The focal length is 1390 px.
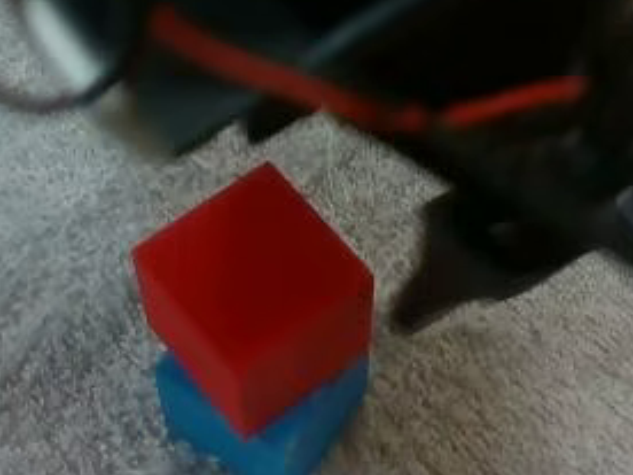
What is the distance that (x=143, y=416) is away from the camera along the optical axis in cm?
28.7

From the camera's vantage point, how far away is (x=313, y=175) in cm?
32.4

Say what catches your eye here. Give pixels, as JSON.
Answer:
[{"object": "blue cube", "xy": [269, 432]}, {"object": "red cube", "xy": [255, 290]}]

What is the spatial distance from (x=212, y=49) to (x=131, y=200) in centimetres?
15.0

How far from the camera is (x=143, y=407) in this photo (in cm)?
28.9

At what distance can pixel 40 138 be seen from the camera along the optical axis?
0.317m

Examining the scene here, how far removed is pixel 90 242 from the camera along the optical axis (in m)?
0.305

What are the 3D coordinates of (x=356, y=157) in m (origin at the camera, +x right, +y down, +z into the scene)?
(0.009, -0.019, 0.327)

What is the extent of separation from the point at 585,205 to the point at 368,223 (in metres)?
0.123

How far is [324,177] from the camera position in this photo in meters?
0.324

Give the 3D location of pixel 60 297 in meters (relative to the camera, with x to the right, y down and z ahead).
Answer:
(-0.054, 0.013, 0.298)

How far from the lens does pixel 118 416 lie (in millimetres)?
287

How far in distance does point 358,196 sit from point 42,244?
7.2 cm

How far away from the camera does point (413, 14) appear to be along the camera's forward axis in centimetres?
16.9

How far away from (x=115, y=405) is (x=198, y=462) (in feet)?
0.070
